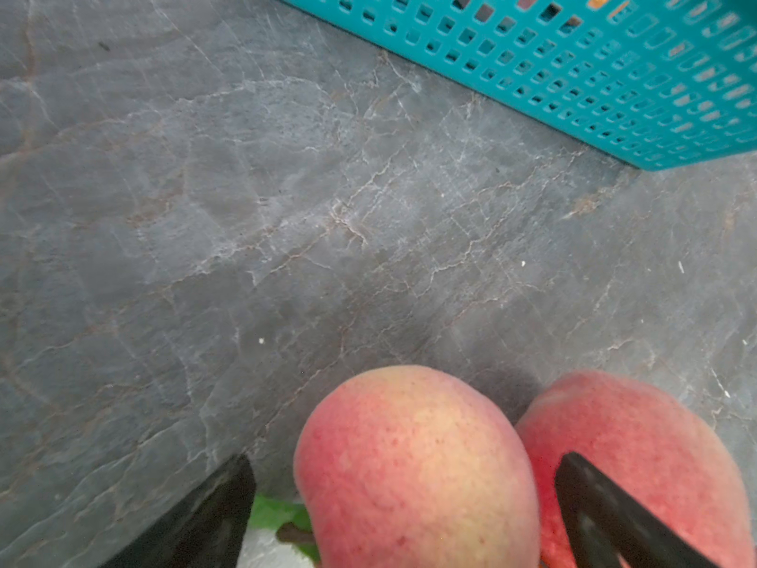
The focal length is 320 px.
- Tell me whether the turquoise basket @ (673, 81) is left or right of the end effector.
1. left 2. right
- 2
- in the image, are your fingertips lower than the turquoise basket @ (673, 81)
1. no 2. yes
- 2
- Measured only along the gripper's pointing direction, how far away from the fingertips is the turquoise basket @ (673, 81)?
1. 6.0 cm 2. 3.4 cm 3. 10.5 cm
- 3
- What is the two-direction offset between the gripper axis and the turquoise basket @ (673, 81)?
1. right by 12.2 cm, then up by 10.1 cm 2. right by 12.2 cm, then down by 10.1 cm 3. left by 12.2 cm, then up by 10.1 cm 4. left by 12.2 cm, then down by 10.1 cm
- 1
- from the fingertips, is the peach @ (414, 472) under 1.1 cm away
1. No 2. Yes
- 1
